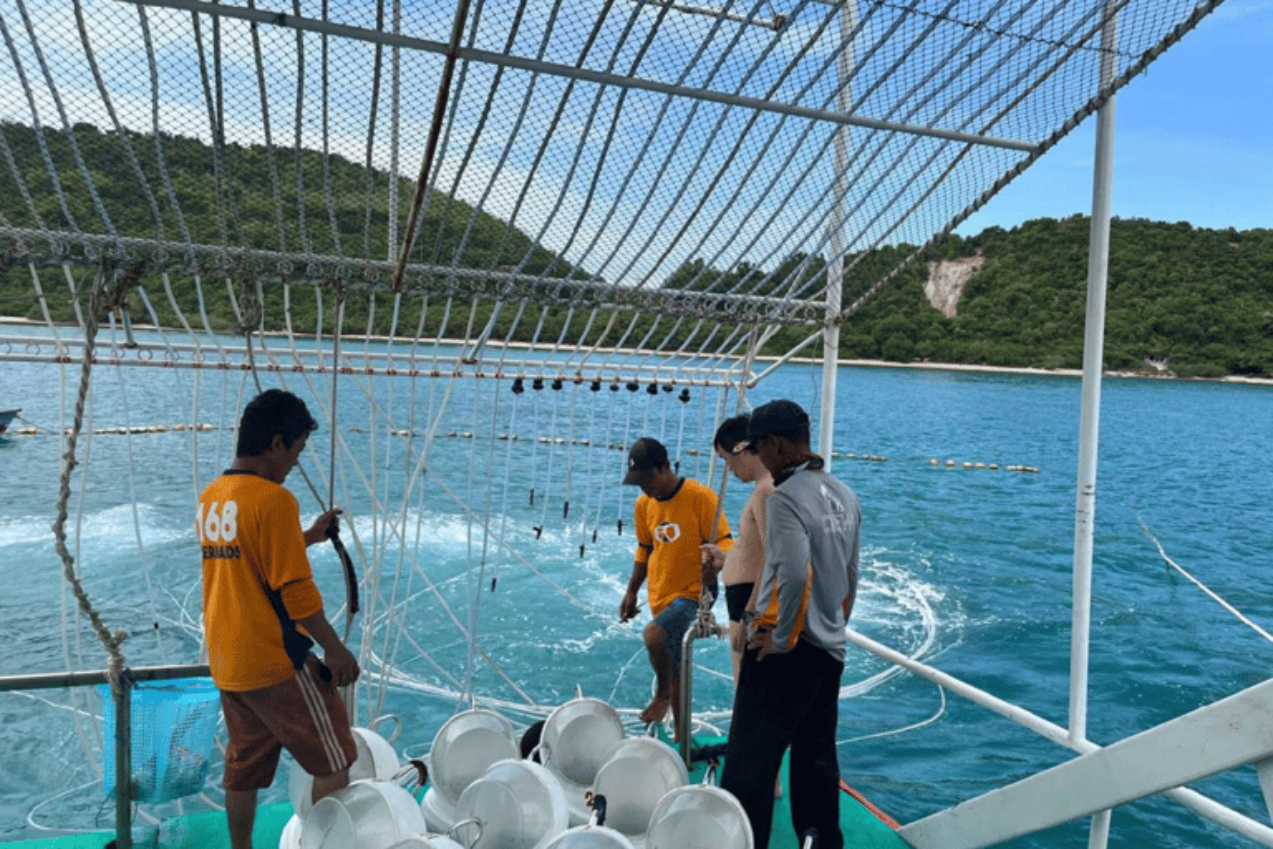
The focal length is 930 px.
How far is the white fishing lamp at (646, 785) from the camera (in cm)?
257.4
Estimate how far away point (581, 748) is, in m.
2.90
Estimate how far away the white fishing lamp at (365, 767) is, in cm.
273.8
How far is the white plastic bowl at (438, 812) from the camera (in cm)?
271.5
